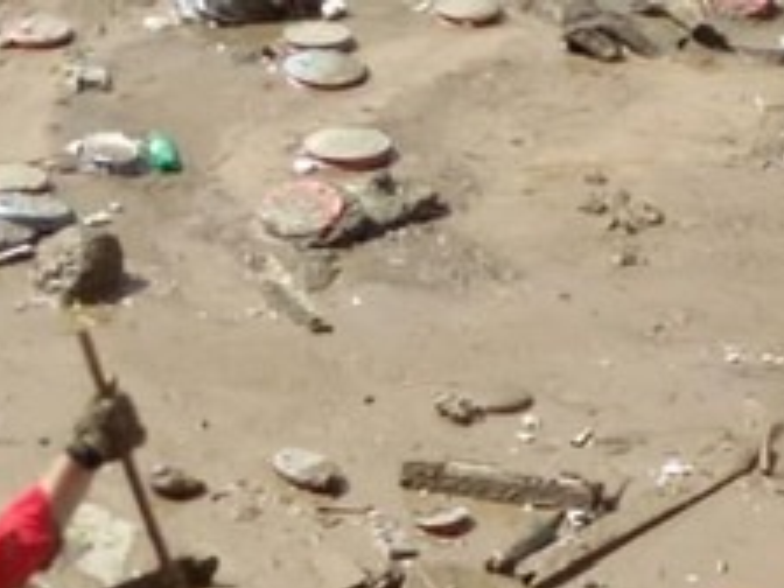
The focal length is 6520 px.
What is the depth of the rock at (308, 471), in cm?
1893.2
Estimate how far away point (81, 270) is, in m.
20.719
